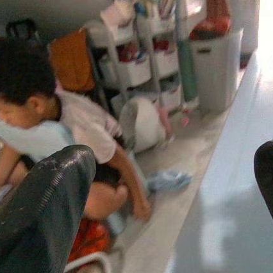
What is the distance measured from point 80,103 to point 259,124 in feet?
2.21

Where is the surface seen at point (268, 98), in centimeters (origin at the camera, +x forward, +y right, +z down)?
(39.8, 21.2, -6.1)

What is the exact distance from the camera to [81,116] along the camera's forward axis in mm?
862

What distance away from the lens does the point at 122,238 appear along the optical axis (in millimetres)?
1057

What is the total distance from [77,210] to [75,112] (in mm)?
795

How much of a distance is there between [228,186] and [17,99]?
61.9cm

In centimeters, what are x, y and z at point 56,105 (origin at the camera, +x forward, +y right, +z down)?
(83.2, -24.7, -9.4)

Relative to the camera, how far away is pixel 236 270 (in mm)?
180

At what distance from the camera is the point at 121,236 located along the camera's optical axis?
42.04 inches

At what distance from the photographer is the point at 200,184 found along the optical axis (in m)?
0.27

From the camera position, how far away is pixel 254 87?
0.45m

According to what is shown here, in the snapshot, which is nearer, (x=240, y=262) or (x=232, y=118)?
(x=240, y=262)

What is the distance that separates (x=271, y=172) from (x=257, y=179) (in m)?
0.01

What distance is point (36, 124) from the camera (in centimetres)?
78.9

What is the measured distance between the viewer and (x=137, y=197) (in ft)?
3.29

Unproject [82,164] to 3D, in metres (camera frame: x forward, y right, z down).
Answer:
(0.092, -0.018, 0.010)

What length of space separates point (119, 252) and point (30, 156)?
499 mm

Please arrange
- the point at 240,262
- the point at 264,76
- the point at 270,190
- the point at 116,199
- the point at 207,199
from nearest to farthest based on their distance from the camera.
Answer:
1. the point at 270,190
2. the point at 240,262
3. the point at 207,199
4. the point at 264,76
5. the point at 116,199

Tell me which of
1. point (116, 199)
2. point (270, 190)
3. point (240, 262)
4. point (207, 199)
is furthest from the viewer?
point (116, 199)

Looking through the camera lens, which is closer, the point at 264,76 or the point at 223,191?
the point at 223,191

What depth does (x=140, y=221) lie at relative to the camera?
1113mm

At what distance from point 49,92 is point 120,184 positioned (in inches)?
15.30
